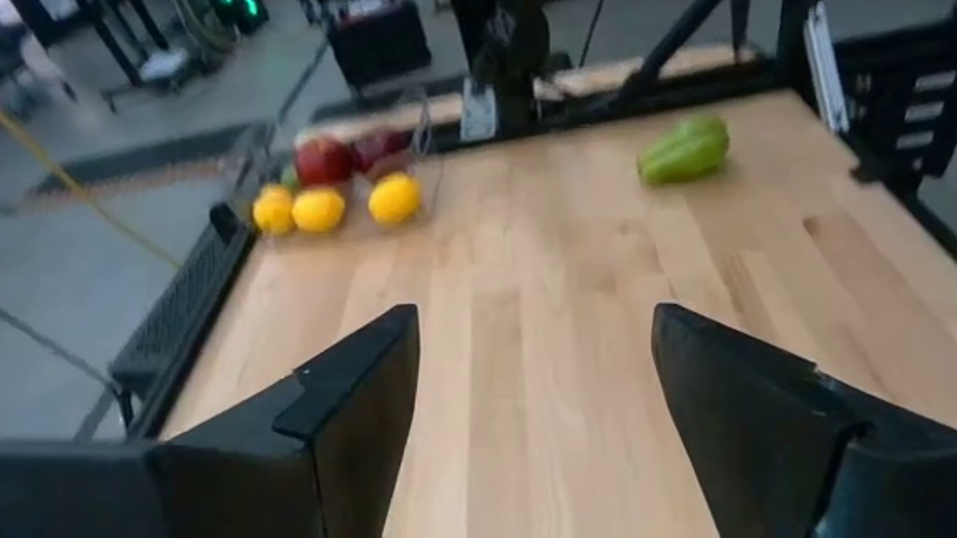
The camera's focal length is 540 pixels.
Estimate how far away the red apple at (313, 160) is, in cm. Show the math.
Actual size ≈ 6.8 cm
Edges: (294, 163), (349, 157)
Size in pixels = √((349 − 294)² + (163 − 157)²) = 55 px
Depth = focal length × actual size ÷ size in pixels = 540 × 6.8 ÷ 55 = 66.8 cm
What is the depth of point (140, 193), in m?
2.874
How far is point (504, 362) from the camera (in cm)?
47.9
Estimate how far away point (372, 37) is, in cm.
322.2
